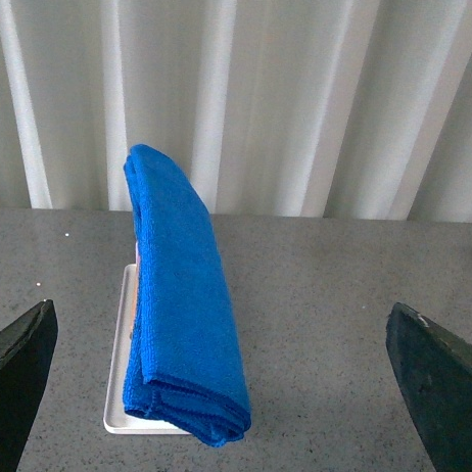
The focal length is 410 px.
Q: How far is the bright blue microfibre towel located at (x=184, y=380) from my fingertips in inches? Reply in plain English.
A: About 7.1 inches.
